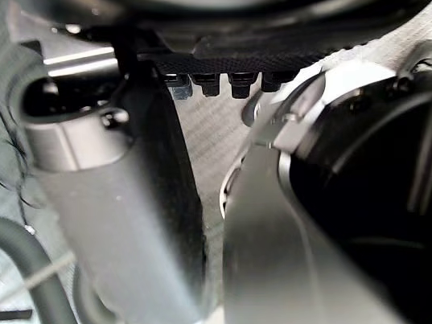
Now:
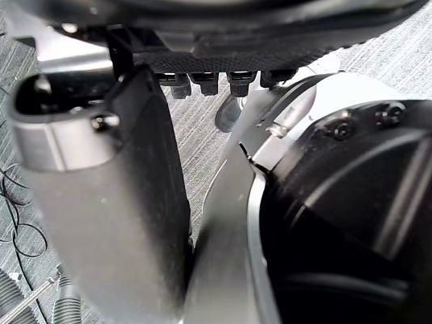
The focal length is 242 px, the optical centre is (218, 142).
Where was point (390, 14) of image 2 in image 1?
on the gripper
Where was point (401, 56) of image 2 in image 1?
hidden
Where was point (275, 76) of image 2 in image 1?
on the gripper
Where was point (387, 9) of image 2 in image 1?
on the gripper
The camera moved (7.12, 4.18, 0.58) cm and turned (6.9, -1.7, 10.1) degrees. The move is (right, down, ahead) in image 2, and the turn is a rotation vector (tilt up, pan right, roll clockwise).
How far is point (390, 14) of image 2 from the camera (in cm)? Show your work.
Same point in image 1: it moves with the camera, so can't triangulate
Depth ~ 4.8 cm
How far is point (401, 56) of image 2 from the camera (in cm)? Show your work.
Same point in image 1: hidden, so can't triangulate
Depth ~ 55.4 cm
